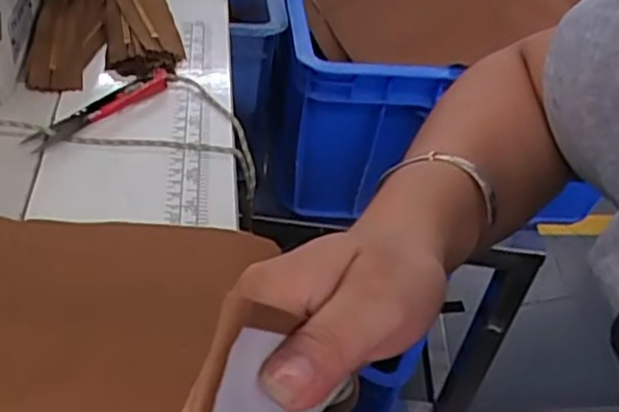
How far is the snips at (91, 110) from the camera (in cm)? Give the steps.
Edge pixels: (24, 143), (167, 71)
Physical size: about 10.0 cm
Size in the image = sqrt((167 - 24)^2 + (143 - 71)^2) = 160 px
Focal length: about 690 px
Depth = focal length * physical size / size in the image = 690 * 10.0 / 160 = 43.1 cm
